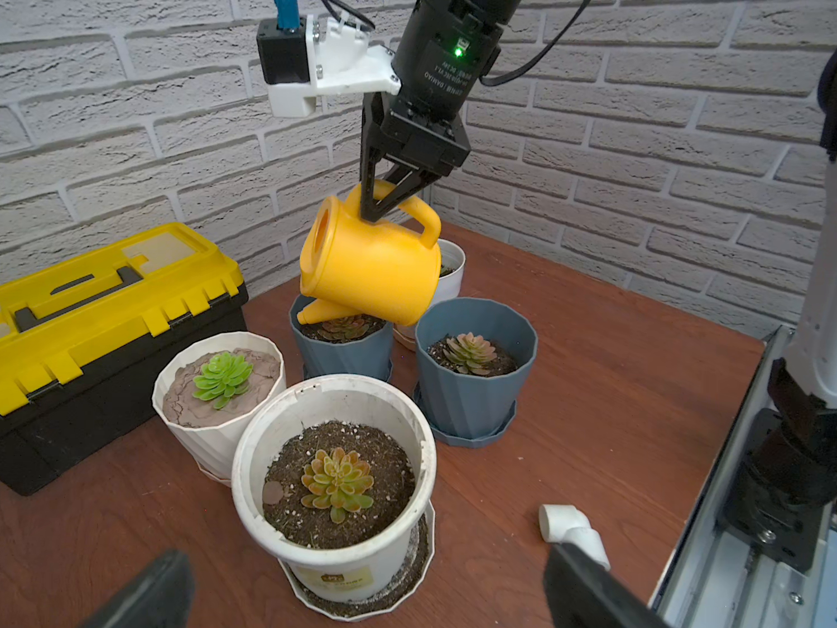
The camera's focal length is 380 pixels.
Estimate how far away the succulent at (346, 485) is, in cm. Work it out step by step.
Physical size ≈ 5.6 cm
Opposite edges: (305, 485), (371, 485)
Apparent size = 371 - 305 = 66 px
Depth = focal length · physical size / apparent size = 380 · 5.6 / 66 = 32.2 cm
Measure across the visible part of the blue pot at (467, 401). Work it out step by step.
Physical size ≈ 16.8 cm
Opposite edges: (438, 428), (493, 301)
Apparent size = √((493 - 438)² + (428 - 301)²) = 138 px
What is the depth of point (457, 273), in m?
0.55
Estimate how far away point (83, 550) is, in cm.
40.4
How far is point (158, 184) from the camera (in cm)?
58.2
